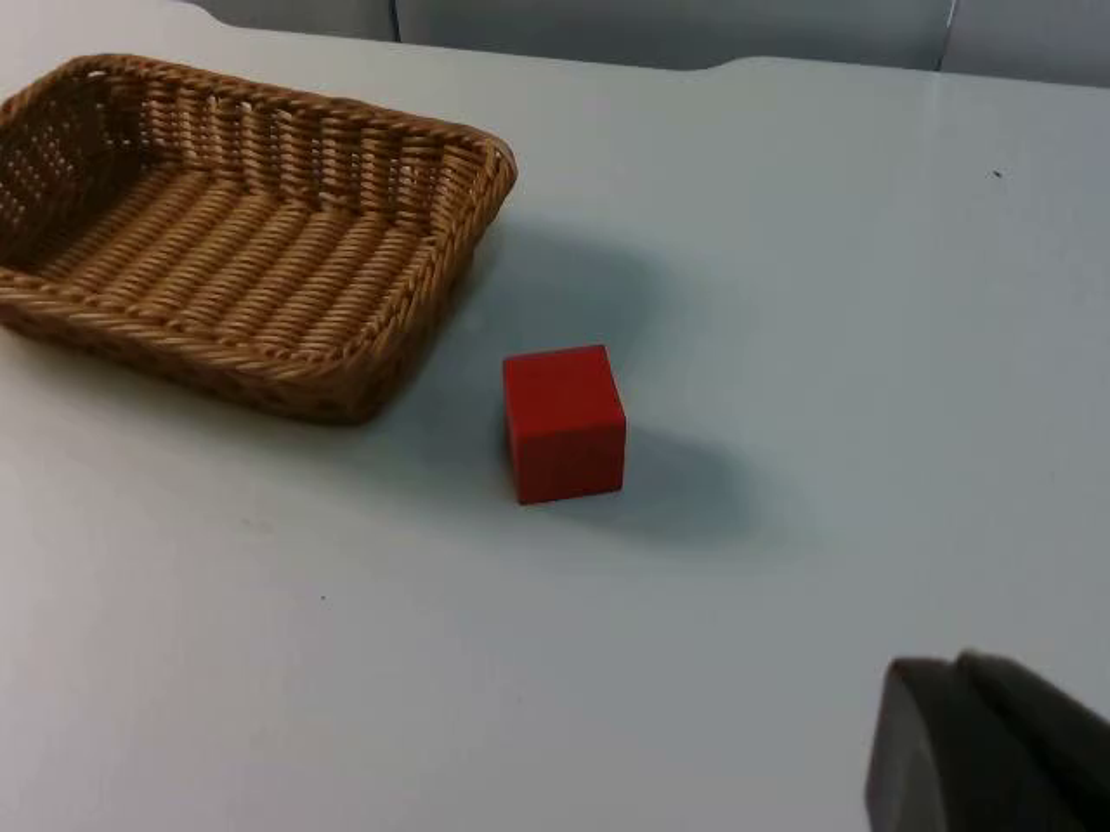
(1) what is distance of the basket to the camera
I need it in m.
Solution: 0.621 m.
(2) Please check if the cube's width goes beyond 0.025 m.
Solution: yes
